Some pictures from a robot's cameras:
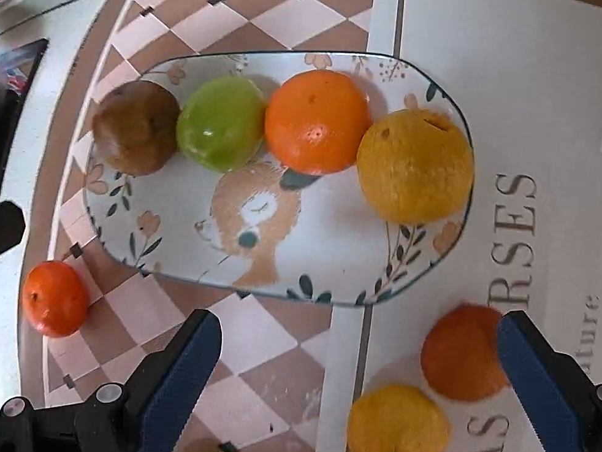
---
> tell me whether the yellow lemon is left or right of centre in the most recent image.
right
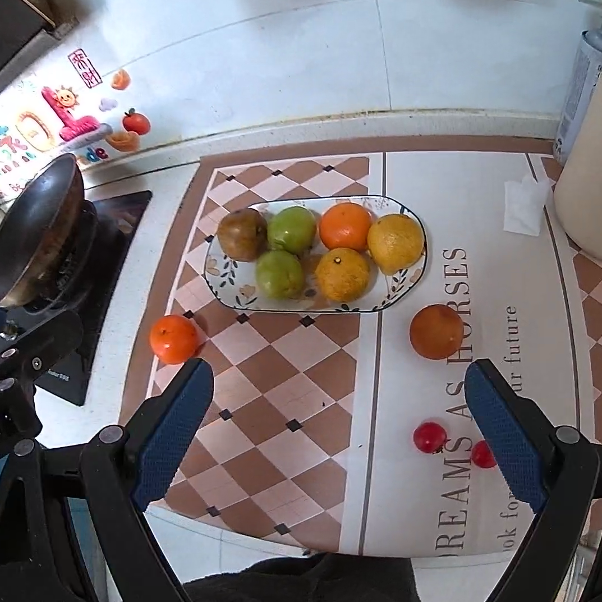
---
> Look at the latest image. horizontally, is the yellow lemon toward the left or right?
right
